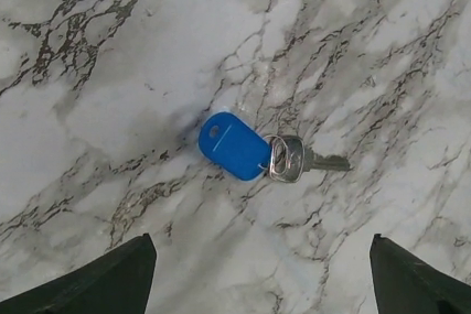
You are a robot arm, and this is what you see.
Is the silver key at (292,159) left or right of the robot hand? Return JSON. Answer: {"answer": "right"}
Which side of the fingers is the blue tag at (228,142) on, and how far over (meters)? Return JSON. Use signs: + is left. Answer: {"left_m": 0.016}
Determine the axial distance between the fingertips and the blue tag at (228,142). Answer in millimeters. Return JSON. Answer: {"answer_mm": 61}
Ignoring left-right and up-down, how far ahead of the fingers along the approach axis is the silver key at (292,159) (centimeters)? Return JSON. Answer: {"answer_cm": 7.8}
